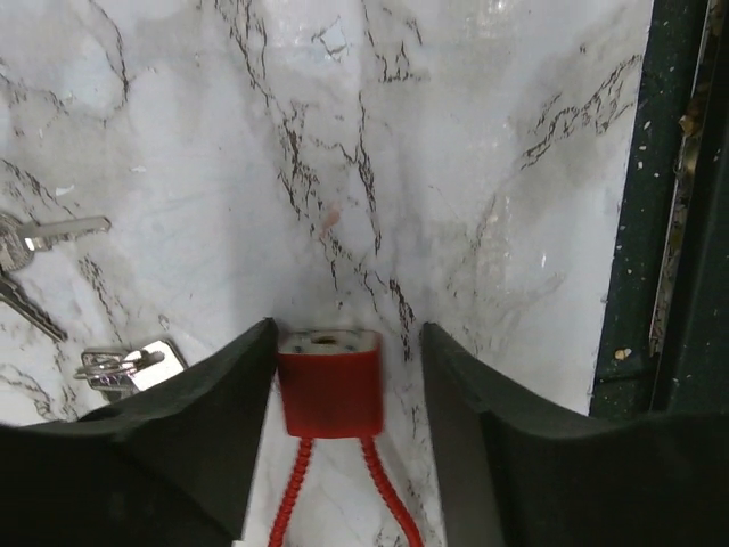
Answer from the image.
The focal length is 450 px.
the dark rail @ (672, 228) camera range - 0.152 metres
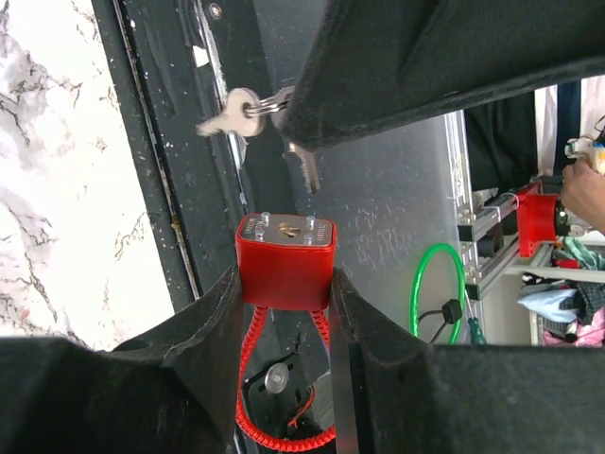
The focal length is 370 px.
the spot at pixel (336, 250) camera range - 0.427 metres
